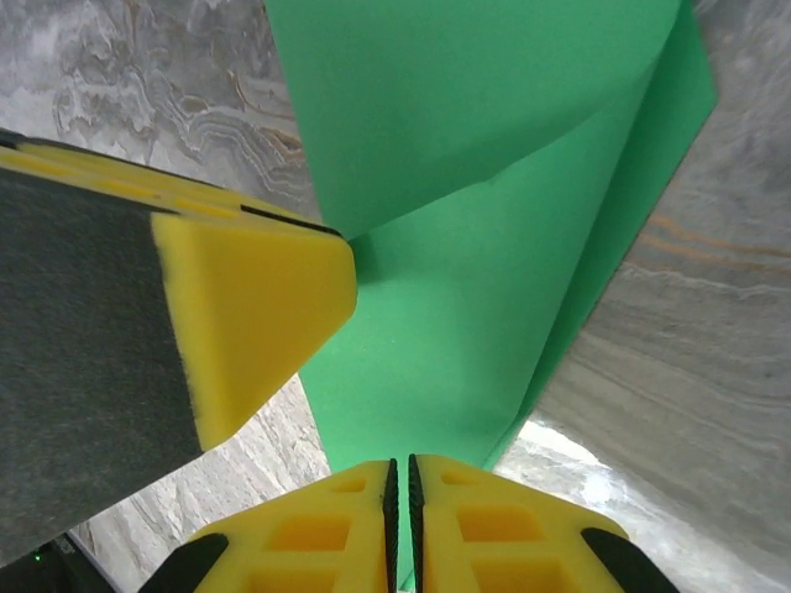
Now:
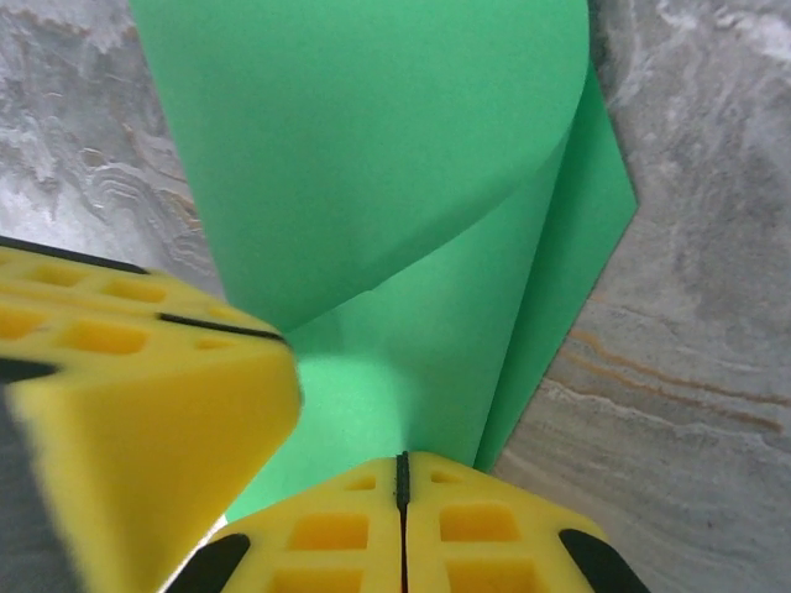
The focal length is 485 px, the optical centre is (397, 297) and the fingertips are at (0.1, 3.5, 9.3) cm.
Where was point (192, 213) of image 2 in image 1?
[290, 145]
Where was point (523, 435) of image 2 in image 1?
[599, 315]
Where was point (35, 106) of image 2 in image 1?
[139, 63]
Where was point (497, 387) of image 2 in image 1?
[570, 286]
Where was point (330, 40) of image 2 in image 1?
out of view
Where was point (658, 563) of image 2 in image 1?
[717, 417]
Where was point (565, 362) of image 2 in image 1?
[641, 244]
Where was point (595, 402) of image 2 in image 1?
[666, 277]
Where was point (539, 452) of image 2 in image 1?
[612, 328]
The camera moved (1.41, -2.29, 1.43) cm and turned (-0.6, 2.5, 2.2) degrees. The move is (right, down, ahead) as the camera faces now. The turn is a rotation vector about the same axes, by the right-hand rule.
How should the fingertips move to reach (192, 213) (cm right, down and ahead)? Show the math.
In image 1: (290, 145)
Lens distortion: small
With the camera's turn undone = (290, 145) rotated by (0.6, -2.5, -2.2) degrees = (261, 142)
Parallax in y = 142 - 213 = -71 px
Pixels from centre = 142 - 297 = -155 px
Depth = (focal length · move down - pixels from centre · move ahead) / parallax = (485 · (-2.29) - (-155) · 1.43) / (-71) = (-1110.65 - (-221.65)) / (-71) = -889 / (-71) = 12.5 cm
Right of the camera = (x - centre x) · depth / focal length = (192 - 397) · 12.5 / 485 = -5.3 cm
Down from the camera = (y - centre y) · depth / focal length = (213 - 297) · 12.5 / 485 = -2.2 cm
Offset = (right, down, depth) - fingertips = (-5.3, -2.2, 12.5) - (0.1, 3.5, 9.3) = (-5.4, -5.7, 3.2) cm
Between the fingers? no
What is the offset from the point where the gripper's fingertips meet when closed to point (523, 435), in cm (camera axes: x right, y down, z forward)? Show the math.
In image 1: (599, 315)
Lens distortion: small
With the camera's turn undone = (599, 315) rotated by (0.6, -2.5, -2.2) degrees = (575, 302)
Parallax in y = 302 - 435 = -133 px
Pixels from centre = 302 - 297 = 5 px
Depth = (focal length · move down - pixels from centre · move ahead) / parallax = (485 · (-2.29) - 5 · 1.43) / (-133) = (-1110.65 - 7.15) / (-133) = -1117.8 / (-133) = 8.4 cm
Right of the camera = (x - centre x) · depth / focal length = (523 - 397) · 8.4 / 485 = 2.2 cm
Down from the camera = (y - centre y) · depth / focal length = (435 - 297) · 8.4 / 485 = 2.4 cm
Offset = (right, down, depth) - fingertips = (2.2, 2.4, 8.4) - (0.1, 3.5, 9.3) = (2.1, -1.1, -0.9) cm
Between the fingers? maybe
